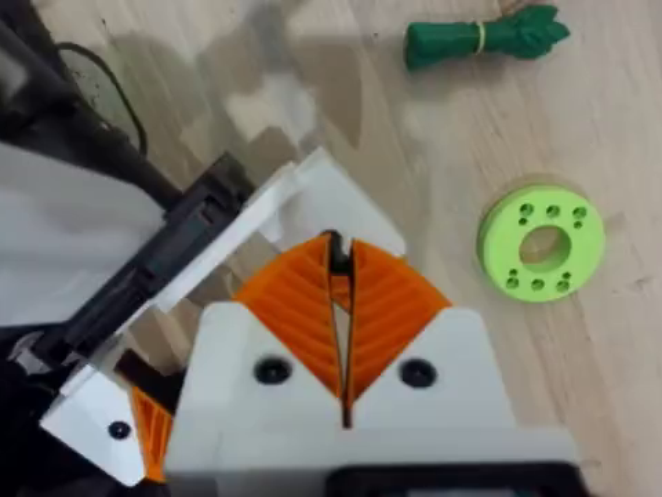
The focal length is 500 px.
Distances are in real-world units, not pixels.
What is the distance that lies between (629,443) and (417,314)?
0.409 metres

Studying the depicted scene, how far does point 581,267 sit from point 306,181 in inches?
10.07

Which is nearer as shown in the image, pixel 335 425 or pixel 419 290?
pixel 335 425

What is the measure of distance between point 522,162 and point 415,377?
283 millimetres

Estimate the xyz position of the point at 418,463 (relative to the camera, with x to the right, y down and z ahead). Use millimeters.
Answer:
(16, 40, 95)

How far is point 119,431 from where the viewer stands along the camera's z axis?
227 mm

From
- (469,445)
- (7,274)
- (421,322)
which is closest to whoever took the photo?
(469,445)

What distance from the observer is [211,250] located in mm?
185

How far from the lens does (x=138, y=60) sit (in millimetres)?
343

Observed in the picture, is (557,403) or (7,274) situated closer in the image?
(7,274)

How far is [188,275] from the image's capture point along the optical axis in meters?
0.188

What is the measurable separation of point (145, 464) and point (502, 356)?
0.943 ft

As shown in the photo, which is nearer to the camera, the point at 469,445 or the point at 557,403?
the point at 469,445

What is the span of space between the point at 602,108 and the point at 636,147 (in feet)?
0.126

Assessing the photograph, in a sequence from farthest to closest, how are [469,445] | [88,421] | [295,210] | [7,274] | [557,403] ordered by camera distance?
1. [557,403]
2. [88,421]
3. [295,210]
4. [7,274]
5. [469,445]

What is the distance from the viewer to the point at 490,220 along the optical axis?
0.358 meters

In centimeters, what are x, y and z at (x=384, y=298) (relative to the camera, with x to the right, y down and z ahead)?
(1.5, 1.4, 14.3)

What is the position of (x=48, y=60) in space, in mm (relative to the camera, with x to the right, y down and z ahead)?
(-183, -122, 325)

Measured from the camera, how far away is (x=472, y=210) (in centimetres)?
37.1

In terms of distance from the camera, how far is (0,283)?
0.156m

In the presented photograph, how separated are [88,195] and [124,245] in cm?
2.7

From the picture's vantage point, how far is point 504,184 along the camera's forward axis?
1.193ft

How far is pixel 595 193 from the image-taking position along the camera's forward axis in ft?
1.194
